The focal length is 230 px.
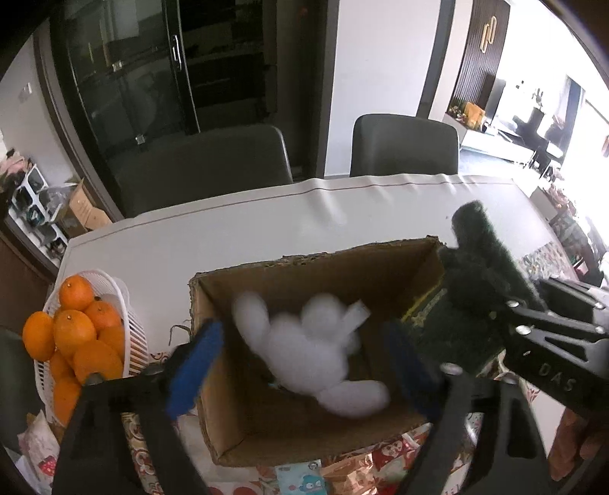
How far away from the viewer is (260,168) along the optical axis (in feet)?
1.427

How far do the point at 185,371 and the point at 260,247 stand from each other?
0.311 meters

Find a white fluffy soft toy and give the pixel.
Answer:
(312, 350)

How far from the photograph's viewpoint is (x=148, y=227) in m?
0.400

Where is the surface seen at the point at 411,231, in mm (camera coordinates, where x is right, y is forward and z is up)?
(207, 406, 52)

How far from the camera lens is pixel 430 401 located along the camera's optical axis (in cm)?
6.2

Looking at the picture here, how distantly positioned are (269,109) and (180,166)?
1.120m

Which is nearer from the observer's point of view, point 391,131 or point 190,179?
point 190,179

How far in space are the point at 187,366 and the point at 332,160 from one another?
4.904ft

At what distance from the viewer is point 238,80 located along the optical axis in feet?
3.699

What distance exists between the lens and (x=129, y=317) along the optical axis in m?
0.250

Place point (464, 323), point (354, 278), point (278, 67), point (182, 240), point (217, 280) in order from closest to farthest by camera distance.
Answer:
1. point (464, 323)
2. point (217, 280)
3. point (354, 278)
4. point (182, 240)
5. point (278, 67)

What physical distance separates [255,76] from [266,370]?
1573mm

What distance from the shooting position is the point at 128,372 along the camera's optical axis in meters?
0.191

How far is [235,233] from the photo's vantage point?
394 millimetres

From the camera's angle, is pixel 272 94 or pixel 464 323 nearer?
pixel 464 323

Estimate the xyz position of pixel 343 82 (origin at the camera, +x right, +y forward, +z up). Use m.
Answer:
(0.219, 0.951, 0.916)

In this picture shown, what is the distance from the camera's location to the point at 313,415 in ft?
0.733

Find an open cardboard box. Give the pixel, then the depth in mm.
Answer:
(289, 278), 198 mm
